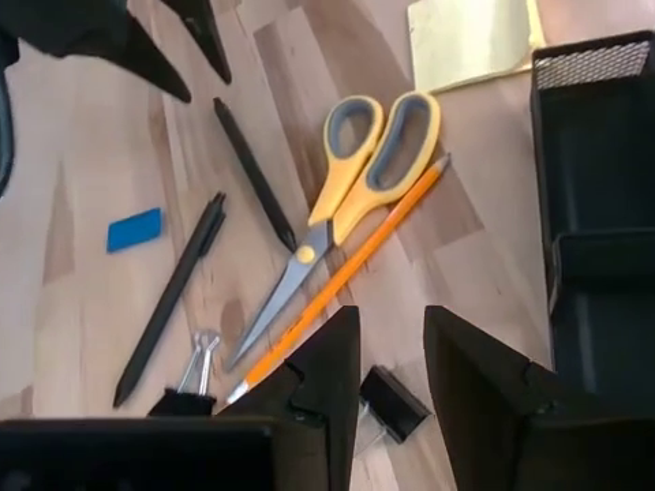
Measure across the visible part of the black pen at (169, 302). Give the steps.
Physical span ≈ 14.1 cm
Edge pixels: (118, 405), (223, 195)
Apparent span = √((223 - 118)² + (405 - 195)²) = 235 px
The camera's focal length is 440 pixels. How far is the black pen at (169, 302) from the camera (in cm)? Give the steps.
Distance = focal length · physical span / apparent span = 440 · 14.1 / 235 = 26.4 cm
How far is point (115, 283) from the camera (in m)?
0.297
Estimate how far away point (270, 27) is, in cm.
33.8
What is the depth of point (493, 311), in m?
0.213
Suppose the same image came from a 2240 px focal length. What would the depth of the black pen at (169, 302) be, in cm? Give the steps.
Distance = focal length · physical span / apparent span = 2240 · 14.1 / 235 = 134.4 cm
